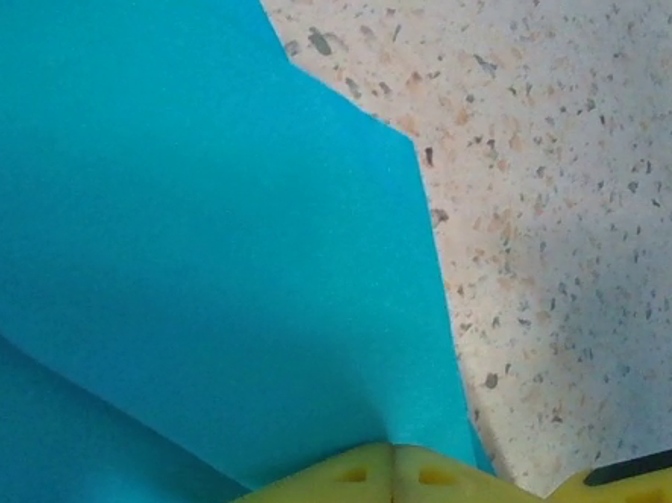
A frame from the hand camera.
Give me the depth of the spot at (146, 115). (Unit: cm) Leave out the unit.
7.5
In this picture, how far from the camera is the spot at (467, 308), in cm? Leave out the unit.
11.8
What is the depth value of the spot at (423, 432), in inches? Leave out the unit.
3.9
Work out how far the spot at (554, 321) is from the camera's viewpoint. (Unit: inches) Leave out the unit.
5.2
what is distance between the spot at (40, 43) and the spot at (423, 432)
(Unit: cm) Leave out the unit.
7.8
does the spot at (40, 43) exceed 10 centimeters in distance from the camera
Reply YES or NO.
NO
